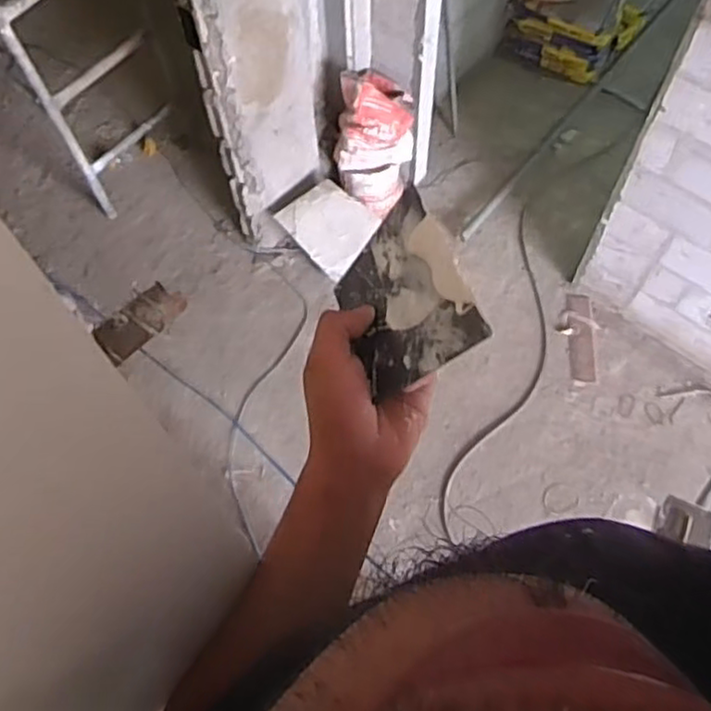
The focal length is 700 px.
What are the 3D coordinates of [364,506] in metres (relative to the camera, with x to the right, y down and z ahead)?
(0.006, 0.098, 0.453)

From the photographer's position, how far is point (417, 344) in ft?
1.467

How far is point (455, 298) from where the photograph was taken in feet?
1.413

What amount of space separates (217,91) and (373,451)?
2523mm

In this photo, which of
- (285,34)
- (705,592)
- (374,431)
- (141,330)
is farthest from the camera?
(285,34)

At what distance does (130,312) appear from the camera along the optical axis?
78.8 centimetres

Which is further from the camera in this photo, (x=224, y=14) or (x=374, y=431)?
(x=224, y=14)

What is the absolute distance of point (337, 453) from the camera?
0.450 meters

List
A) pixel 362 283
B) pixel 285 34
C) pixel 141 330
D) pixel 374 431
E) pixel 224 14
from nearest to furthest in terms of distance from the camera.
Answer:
1. pixel 374 431
2. pixel 362 283
3. pixel 141 330
4. pixel 224 14
5. pixel 285 34

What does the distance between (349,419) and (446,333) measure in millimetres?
82

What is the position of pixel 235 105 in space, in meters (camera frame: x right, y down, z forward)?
(-0.474, -0.989, 2.753)

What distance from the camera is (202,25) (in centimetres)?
241.3

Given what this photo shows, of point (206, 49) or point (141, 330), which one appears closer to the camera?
point (141, 330)

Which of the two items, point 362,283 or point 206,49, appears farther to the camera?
point 206,49

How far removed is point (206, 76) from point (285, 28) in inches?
14.47

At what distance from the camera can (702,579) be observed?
260 mm

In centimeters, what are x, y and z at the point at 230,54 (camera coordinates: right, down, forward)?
(-45.5, -110.2, 254.9)

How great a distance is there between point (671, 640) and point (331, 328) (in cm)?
27.7

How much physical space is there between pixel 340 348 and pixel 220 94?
98.28 inches

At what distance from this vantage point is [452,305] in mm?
433

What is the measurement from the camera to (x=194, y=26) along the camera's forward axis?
2.411 metres

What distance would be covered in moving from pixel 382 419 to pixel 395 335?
5.8 centimetres

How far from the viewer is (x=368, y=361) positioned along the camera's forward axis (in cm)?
47.5
